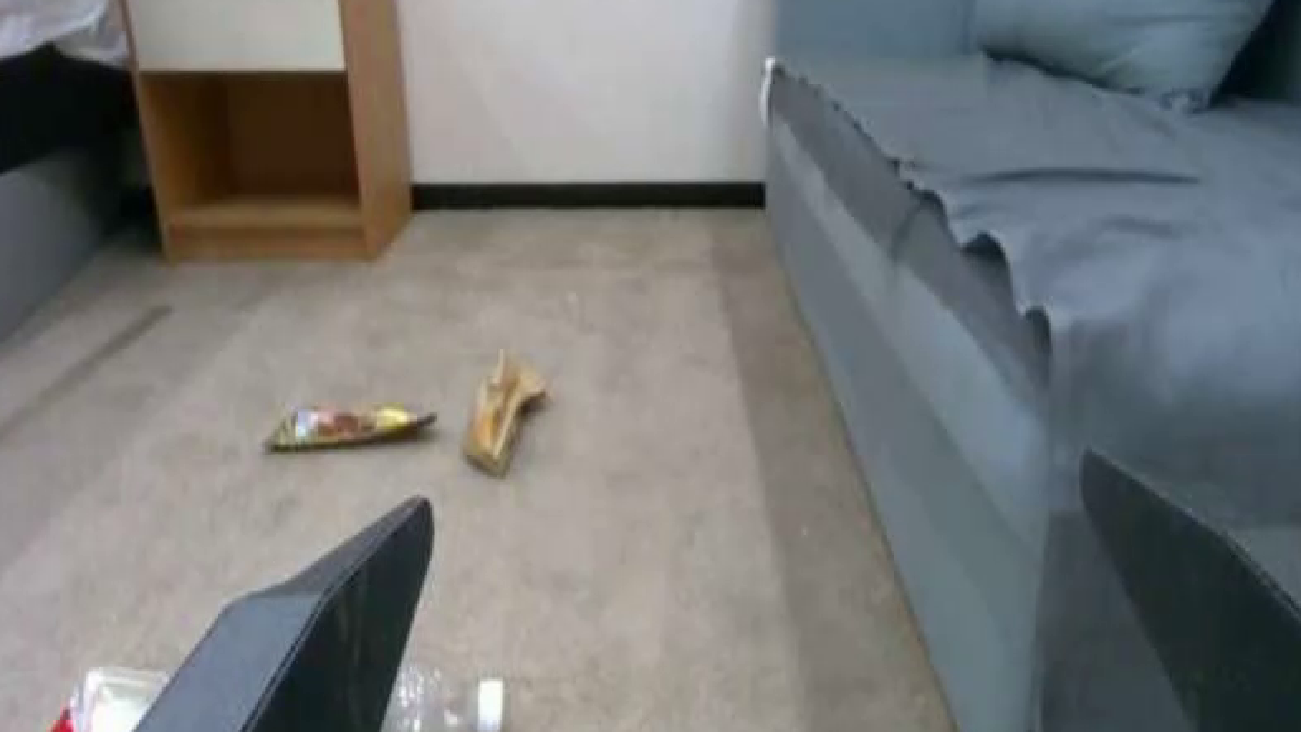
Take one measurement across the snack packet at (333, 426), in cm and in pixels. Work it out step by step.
Physical size: about 20.0 cm
Edges: (274, 432), (434, 418)
Apparent size = sqrt((434 - 274)^2 + (432 - 418)^2) = 161 px
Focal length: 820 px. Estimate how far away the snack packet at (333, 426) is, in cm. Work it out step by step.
Distance = focal length * physical size / apparent size = 820 * 20.0 / 161 = 101.9 cm
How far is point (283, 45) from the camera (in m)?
1.46
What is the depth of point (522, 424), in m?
1.08
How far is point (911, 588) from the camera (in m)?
0.75
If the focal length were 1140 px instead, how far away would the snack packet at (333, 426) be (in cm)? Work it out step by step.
Distance = focal length * physical size / apparent size = 1140 * 20.0 / 161 = 141.6 cm
